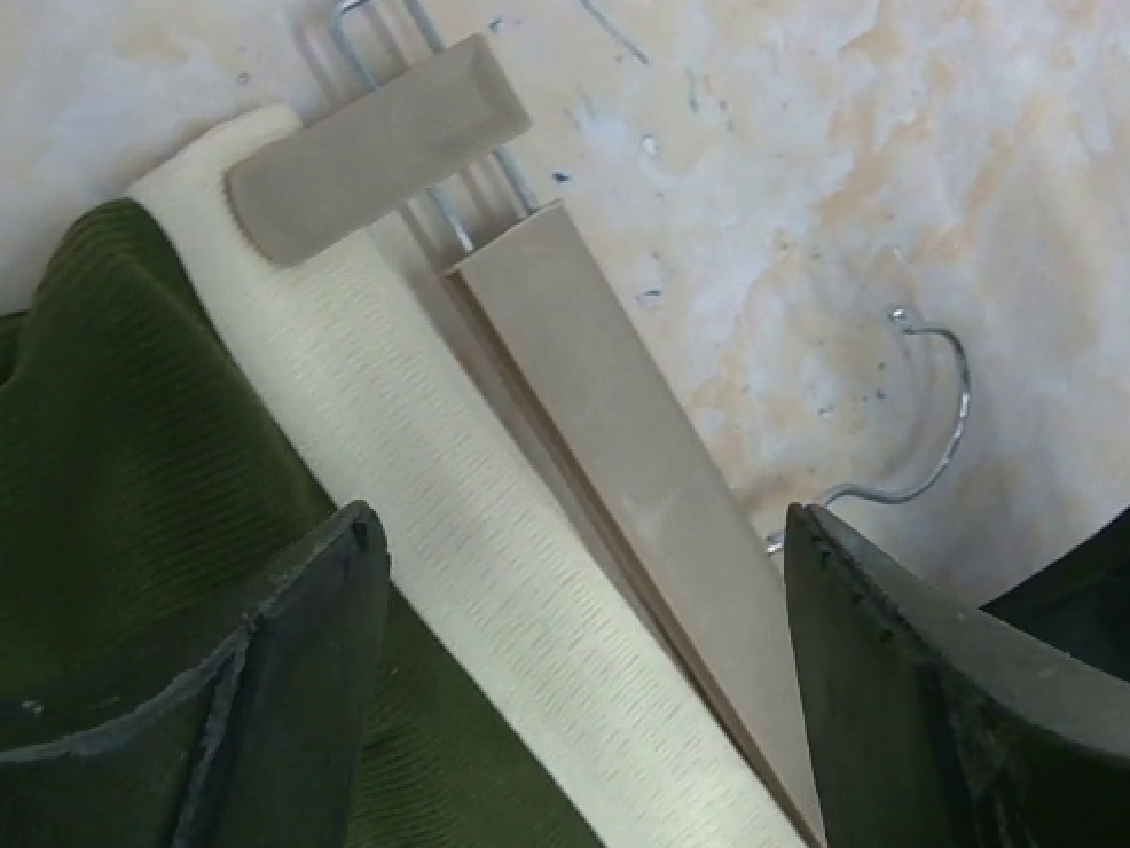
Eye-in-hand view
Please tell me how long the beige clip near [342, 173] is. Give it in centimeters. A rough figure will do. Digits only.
6

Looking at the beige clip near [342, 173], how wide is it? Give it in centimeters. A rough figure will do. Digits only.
2

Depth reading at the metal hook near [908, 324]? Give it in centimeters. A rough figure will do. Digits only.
28

